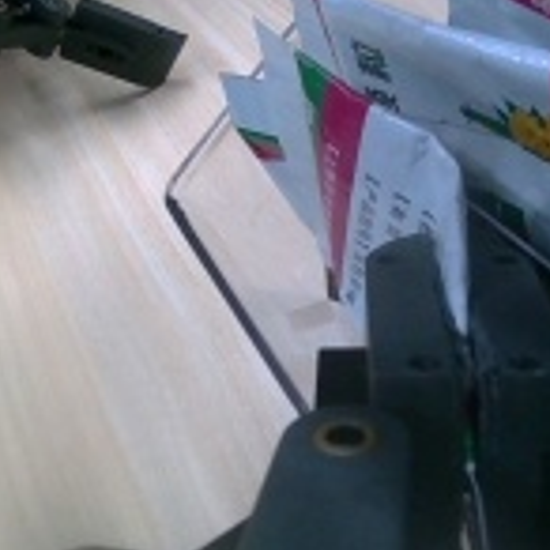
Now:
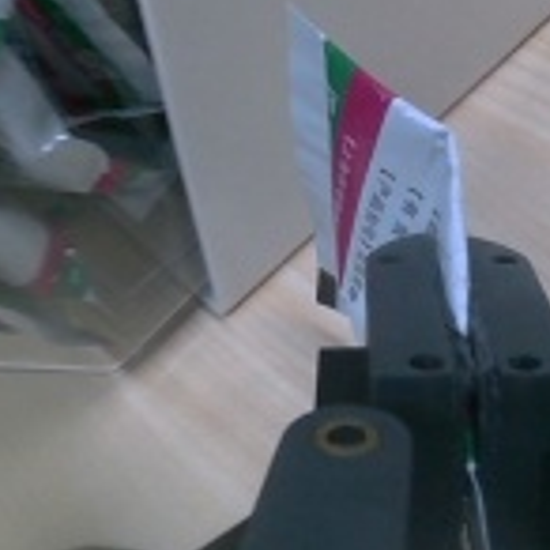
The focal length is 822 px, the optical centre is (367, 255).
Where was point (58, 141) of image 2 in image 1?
out of view
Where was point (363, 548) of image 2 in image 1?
on the gripper
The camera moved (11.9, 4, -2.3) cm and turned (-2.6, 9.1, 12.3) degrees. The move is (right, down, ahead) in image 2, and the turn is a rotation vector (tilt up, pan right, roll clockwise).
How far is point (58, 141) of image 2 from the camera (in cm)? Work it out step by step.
Match in image 1: out of view, so can't triangulate
Estimated depth: about 13.9 cm
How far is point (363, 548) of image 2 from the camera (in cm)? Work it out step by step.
Match in image 1: it moves with the camera, so can't triangulate
Estimated depth: about 5.7 cm
